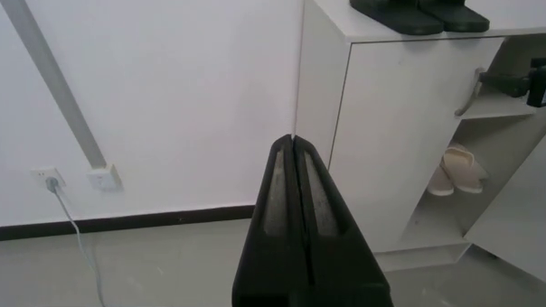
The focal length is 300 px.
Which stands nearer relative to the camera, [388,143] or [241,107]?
[388,143]

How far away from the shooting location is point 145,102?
2.194 ft

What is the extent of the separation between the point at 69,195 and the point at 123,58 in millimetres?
456

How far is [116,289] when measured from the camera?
0.804 m

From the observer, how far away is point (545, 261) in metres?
0.717

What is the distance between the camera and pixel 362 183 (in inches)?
22.62

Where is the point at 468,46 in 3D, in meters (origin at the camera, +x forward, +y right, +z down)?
(0.416, 0.274, -0.150)

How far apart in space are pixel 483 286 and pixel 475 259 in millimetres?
83

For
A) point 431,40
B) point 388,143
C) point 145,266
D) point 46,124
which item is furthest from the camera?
point 145,266

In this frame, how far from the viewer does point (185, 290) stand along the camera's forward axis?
81.4 cm

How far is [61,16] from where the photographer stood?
544 mm

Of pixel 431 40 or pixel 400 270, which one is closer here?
pixel 431 40

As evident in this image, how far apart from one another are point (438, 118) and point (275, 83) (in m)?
0.348

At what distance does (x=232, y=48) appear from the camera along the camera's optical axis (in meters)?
0.625

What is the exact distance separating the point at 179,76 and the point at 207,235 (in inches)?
19.89

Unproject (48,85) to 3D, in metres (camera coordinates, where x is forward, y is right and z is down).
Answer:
(0.597, -0.464, -0.141)

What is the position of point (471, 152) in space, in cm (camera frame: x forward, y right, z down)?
(77.0, 51.6, -0.4)

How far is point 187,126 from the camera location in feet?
2.379

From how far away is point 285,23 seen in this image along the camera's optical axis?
610mm

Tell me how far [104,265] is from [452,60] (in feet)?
3.202

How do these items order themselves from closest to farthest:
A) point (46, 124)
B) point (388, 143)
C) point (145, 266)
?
point (388, 143)
point (46, 124)
point (145, 266)

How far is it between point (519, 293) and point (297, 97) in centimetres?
88.2

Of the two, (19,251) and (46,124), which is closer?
(46,124)
